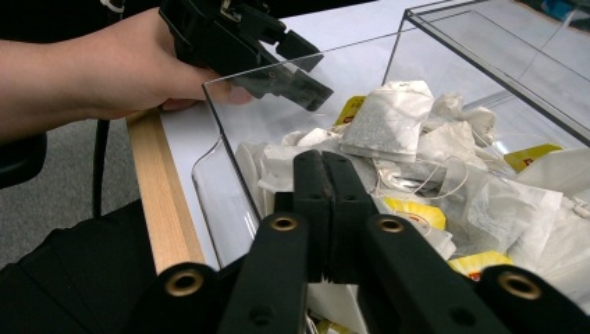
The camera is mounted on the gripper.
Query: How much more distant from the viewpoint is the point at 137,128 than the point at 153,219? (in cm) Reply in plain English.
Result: The depth gap between the point at 153,219 and the farther point at 137,128 is 5.3 centimetres.
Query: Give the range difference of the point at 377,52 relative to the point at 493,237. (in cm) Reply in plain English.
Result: Along the optical axis, the point at 377,52 is offset behind the point at 493,237 by 5.0 centimetres.
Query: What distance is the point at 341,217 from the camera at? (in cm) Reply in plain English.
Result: From the lens, the point at 341,217 is about 7.9 centimetres away.
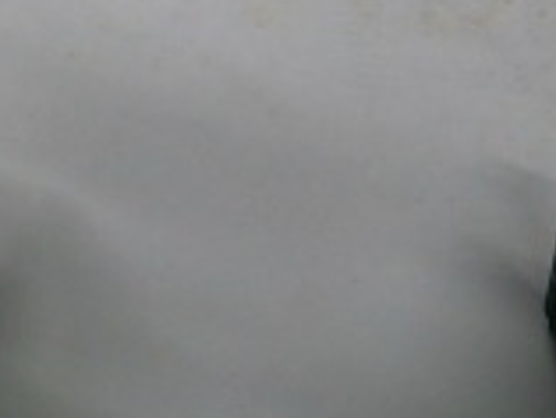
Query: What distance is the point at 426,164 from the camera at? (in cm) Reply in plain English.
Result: From the lens, the point at 426,164 is about 11.7 centimetres away.
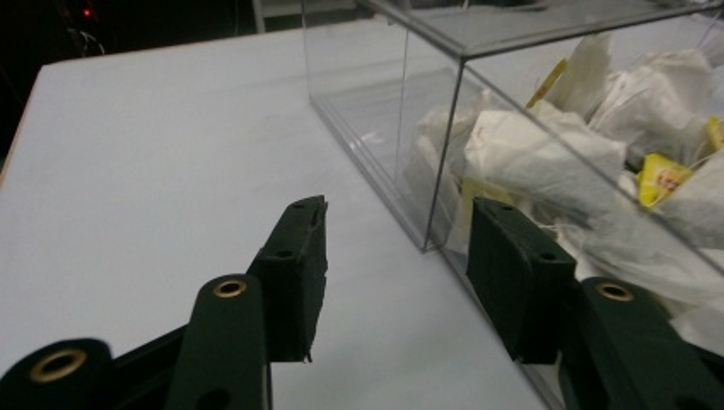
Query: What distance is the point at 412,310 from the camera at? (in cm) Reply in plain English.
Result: From the lens, the point at 412,310 is about 18.3 centimetres away.
